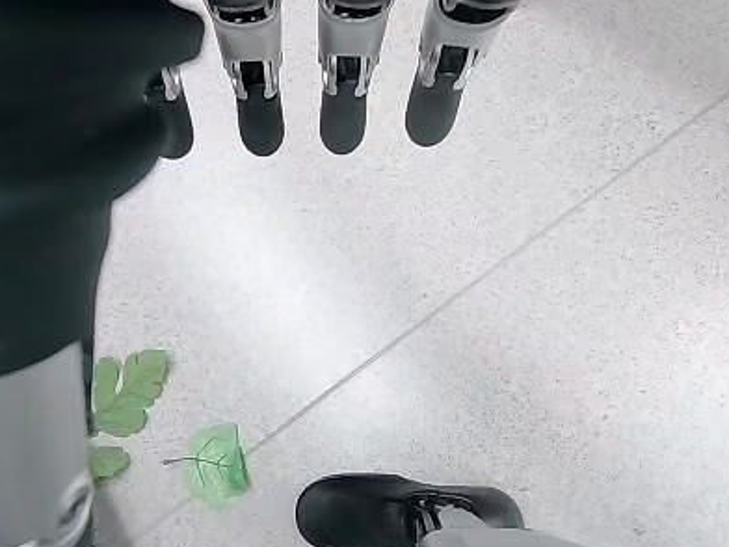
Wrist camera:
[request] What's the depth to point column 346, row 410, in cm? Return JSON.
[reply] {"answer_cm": 56}
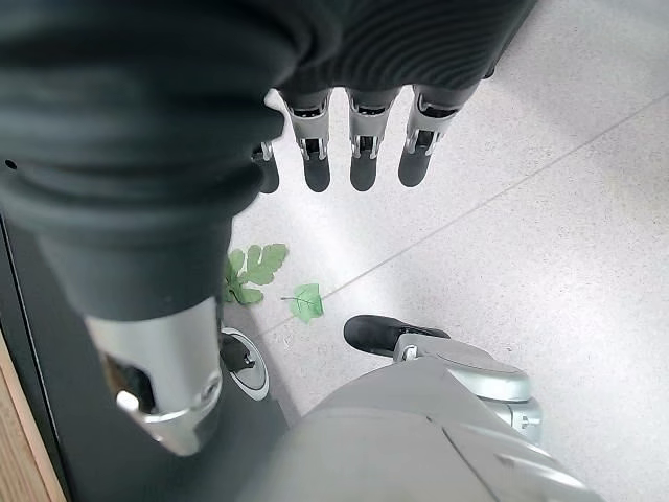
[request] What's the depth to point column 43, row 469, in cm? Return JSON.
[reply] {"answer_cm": 20}
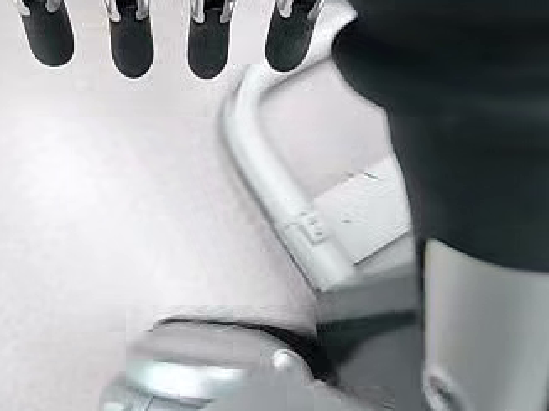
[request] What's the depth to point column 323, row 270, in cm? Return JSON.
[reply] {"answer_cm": 67}
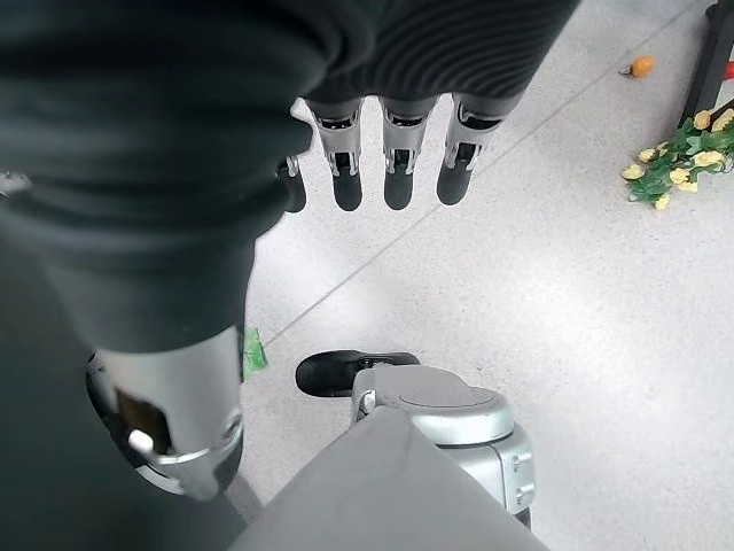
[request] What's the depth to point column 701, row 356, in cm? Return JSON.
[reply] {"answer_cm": 53}
